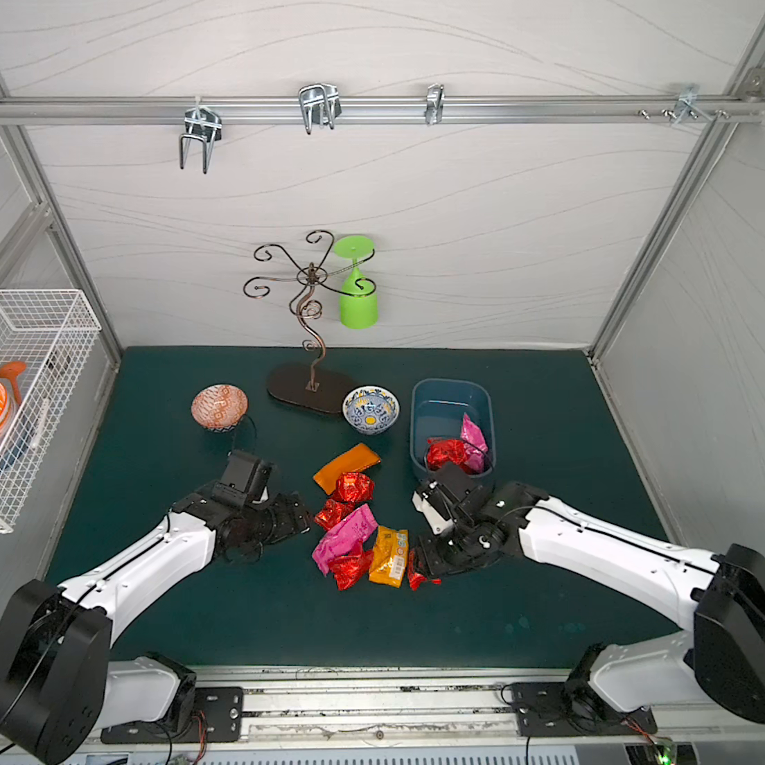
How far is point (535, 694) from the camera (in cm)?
77.4
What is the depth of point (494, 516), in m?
0.599
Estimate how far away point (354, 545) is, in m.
0.895
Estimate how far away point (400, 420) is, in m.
1.043
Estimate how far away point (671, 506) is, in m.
1.027
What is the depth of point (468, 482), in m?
0.672
